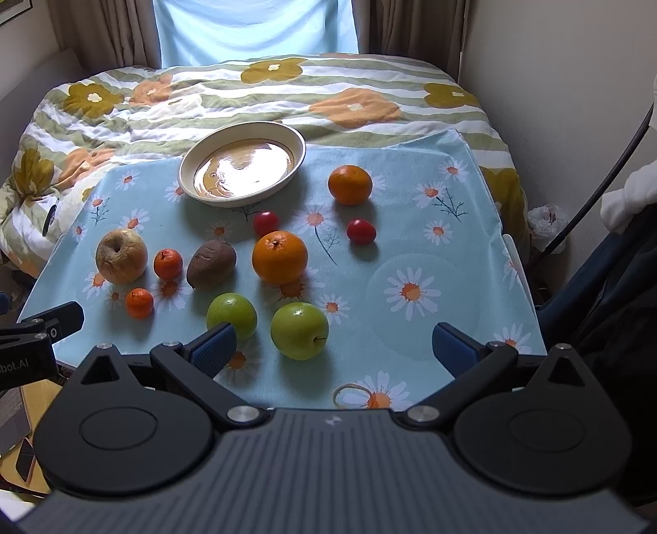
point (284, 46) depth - 139 cm
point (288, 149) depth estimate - 47 cm
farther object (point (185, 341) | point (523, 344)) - point (185, 341)
